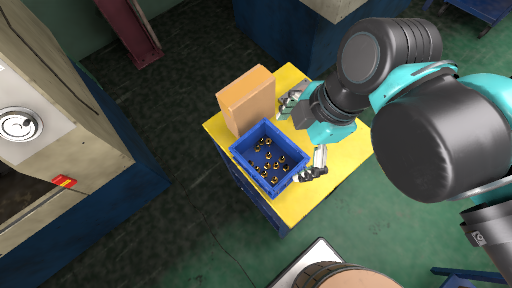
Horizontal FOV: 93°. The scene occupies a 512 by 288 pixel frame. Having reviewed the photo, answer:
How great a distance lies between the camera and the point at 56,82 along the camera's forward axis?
80.0 cm

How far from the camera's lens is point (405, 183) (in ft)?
0.72

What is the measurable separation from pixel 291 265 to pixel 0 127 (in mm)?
1254

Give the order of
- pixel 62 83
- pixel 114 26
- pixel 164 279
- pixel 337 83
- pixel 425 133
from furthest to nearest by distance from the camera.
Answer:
pixel 114 26 > pixel 164 279 > pixel 62 83 > pixel 337 83 > pixel 425 133

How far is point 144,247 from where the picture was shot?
150.5cm

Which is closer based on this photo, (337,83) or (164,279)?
(337,83)

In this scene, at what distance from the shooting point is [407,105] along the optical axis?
189 millimetres

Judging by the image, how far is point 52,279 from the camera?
1466mm

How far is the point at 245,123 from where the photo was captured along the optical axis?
751mm

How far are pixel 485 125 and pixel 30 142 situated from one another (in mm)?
932

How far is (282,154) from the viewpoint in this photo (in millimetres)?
792

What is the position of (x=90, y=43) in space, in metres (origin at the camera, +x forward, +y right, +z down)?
(2.161, -1.471, -0.893)

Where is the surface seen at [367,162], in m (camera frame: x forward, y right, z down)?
(1.630, 0.748, 0.124)

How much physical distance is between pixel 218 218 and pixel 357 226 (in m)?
0.86

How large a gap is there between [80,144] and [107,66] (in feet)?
5.66

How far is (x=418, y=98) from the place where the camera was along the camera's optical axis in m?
0.19

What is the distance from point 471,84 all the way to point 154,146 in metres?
1.84

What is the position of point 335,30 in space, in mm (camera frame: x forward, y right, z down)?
(1565, 512, -731)

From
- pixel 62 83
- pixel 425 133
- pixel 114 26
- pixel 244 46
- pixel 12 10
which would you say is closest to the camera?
pixel 425 133

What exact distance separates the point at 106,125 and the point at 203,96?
101.6cm

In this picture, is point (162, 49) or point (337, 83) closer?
point (337, 83)

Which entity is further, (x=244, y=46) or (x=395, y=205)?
(x=244, y=46)

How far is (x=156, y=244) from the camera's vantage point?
1508mm
